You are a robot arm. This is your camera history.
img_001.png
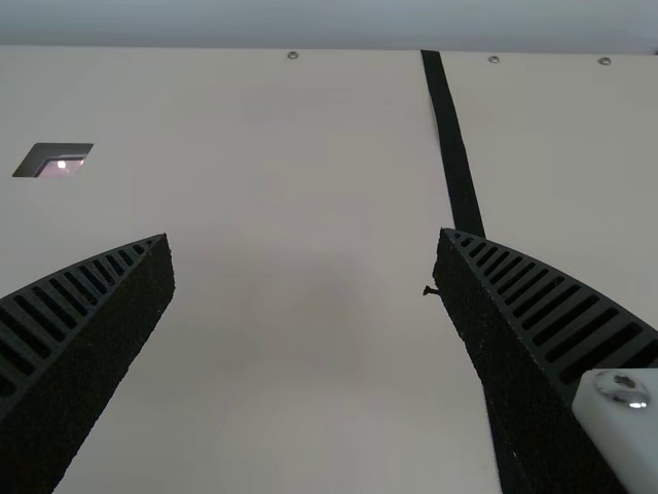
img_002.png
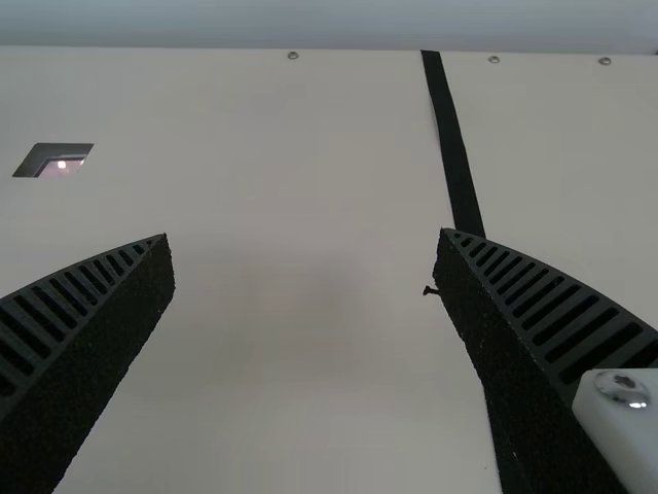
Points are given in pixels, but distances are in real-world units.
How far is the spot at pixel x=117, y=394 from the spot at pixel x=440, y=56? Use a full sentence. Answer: In the real scene, the spot at pixel x=117, y=394 and the spot at pixel x=440, y=56 are separated by 50.5 cm, point to point.
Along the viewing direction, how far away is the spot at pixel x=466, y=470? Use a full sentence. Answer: From where the picture was taken, the spot at pixel x=466, y=470 is about 23.6 cm away.
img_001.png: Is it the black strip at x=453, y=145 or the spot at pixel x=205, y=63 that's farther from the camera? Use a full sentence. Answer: Of the black strip at x=453, y=145 and the spot at pixel x=205, y=63, the one sitting further away is the spot at pixel x=205, y=63.
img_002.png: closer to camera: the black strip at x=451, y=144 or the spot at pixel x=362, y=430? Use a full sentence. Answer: Of the black strip at x=451, y=144 and the spot at pixel x=362, y=430, the camera is closer to the spot at pixel x=362, y=430.
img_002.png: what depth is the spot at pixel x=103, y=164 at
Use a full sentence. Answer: The spot at pixel x=103, y=164 lies at roughly 39.2 cm from the camera.
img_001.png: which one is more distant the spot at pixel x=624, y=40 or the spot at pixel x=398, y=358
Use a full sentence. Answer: Of the spot at pixel x=624, y=40 and the spot at pixel x=398, y=358, the one sitting further away is the spot at pixel x=624, y=40.
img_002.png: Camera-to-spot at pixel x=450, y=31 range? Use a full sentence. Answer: The distance from the camera to the spot at pixel x=450, y=31 is 54.5 cm.
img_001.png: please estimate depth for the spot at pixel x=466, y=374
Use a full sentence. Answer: The z-distance from the camera to the spot at pixel x=466, y=374 is 27.0 cm.
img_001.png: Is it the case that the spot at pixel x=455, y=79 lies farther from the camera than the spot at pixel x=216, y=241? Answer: yep
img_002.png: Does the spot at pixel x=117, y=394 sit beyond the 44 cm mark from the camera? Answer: nope
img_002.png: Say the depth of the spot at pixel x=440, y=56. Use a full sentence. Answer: The distance from the camera to the spot at pixel x=440, y=56 is 51.1 cm.
